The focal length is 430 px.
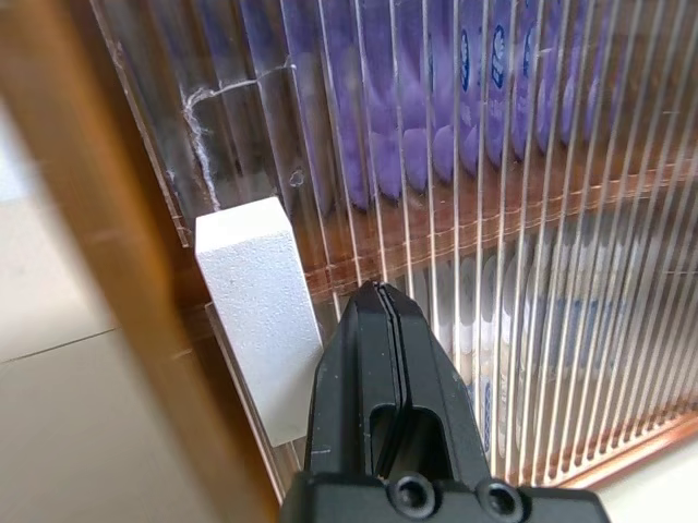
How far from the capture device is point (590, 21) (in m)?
0.10

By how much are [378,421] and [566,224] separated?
0.09 m

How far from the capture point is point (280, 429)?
0.10m

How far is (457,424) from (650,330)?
12.8 centimetres

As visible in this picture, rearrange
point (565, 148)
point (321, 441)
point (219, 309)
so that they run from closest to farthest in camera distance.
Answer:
point (321, 441) → point (219, 309) → point (565, 148)

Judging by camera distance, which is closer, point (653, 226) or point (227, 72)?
point (227, 72)

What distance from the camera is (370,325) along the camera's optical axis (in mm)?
84

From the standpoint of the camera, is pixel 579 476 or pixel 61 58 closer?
pixel 61 58

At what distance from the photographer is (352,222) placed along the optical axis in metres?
0.11

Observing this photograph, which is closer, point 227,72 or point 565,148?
point 227,72

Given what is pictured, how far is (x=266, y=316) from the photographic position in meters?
0.09

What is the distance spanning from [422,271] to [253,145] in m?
0.06

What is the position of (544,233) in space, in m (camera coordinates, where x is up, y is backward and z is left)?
(0.009, -0.126, -0.057)

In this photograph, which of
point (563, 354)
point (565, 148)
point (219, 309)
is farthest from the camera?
point (563, 354)

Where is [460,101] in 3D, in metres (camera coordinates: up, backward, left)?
(0.038, -0.102, -0.027)

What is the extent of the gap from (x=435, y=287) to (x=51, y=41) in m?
0.10

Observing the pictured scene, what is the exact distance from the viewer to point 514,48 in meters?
0.10

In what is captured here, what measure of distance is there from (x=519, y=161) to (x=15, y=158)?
0.12m

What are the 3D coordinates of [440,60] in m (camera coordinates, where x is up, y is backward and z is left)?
(0.046, -0.096, -0.021)

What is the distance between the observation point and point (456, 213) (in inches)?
4.53

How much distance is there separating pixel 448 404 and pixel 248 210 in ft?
0.18

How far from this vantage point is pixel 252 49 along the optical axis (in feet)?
0.28

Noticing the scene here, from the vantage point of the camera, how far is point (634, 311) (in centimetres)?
15.1
